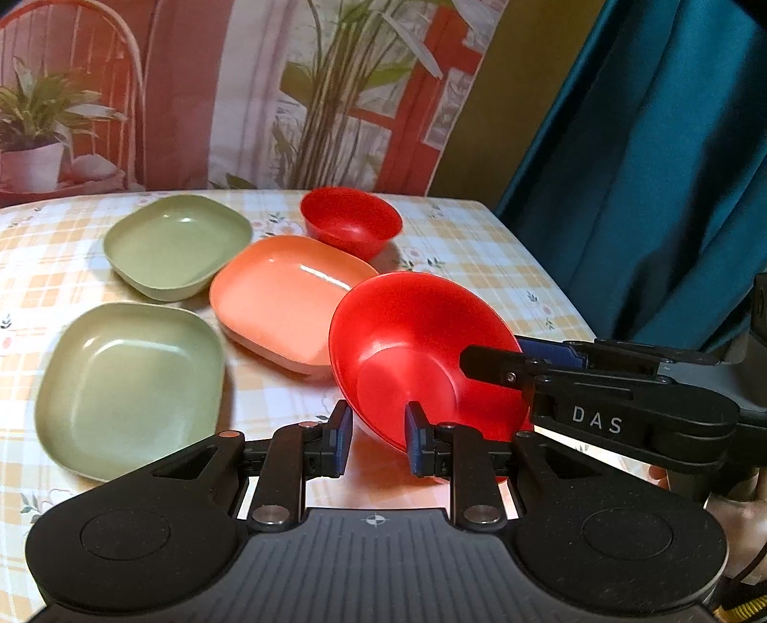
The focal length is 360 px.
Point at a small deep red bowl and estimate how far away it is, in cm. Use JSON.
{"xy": [353, 221], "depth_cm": 44.0}
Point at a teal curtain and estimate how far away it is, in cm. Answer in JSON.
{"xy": [647, 168], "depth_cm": 32.6}
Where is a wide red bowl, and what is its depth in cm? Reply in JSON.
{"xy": [417, 355], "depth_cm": 22.3}
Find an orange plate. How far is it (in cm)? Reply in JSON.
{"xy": [283, 297], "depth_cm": 33.3}
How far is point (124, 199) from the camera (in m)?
0.378
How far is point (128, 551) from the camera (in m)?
0.040
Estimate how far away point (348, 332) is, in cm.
19.3
